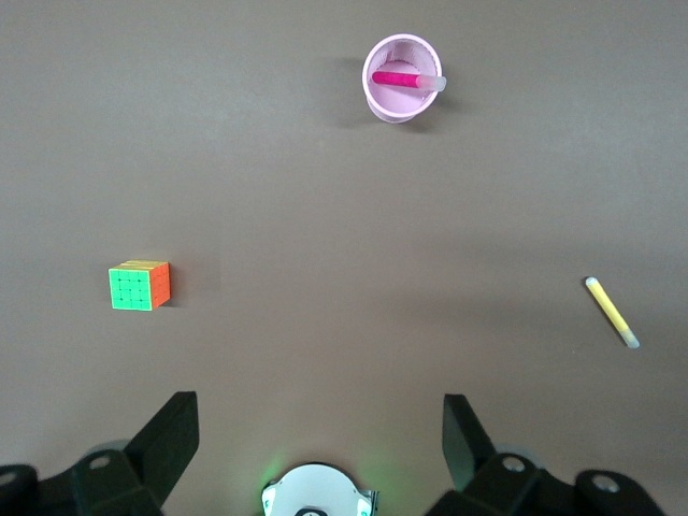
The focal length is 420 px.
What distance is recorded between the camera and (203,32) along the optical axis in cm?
56.5

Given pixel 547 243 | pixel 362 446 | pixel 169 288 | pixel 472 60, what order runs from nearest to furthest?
pixel 472 60, pixel 547 243, pixel 169 288, pixel 362 446

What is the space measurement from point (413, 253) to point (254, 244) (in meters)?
0.238

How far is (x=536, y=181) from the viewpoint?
1.916 feet

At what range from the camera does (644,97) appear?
55.2 centimetres

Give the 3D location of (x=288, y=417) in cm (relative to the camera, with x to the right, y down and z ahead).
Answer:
(-9.7, 25.7, 69.0)

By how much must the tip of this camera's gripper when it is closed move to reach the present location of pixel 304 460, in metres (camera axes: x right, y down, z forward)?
(-0.062, 0.275, 0.543)

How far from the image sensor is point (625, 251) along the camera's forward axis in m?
0.599

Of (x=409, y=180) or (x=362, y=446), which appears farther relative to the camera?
(x=362, y=446)

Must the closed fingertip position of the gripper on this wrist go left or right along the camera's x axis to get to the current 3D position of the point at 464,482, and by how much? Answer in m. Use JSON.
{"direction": "right", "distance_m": 0.045}

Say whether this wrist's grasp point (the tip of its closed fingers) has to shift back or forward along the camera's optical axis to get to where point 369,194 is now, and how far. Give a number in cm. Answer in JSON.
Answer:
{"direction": "forward", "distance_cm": 43.7}

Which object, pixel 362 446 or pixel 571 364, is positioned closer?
pixel 571 364

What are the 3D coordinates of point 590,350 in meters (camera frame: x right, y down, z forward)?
(0.373, 0.136, 0.634)

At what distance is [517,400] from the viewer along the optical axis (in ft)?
2.160

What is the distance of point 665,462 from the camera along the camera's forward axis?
0.667m

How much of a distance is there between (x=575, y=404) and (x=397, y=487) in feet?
1.061

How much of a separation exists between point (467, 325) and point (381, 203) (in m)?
0.228

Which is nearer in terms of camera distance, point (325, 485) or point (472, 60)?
point (472, 60)

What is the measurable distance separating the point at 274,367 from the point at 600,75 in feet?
2.061

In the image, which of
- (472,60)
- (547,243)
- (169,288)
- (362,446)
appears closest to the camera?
(472,60)

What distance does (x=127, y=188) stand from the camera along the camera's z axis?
619 millimetres

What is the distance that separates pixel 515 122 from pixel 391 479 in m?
0.600

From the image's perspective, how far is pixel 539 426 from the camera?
66.7 cm

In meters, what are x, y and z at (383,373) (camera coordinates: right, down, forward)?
(0.057, 0.176, 0.662)

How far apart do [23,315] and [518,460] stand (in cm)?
80.9

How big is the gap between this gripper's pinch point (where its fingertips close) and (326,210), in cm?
46.7

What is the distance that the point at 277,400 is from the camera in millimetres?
684
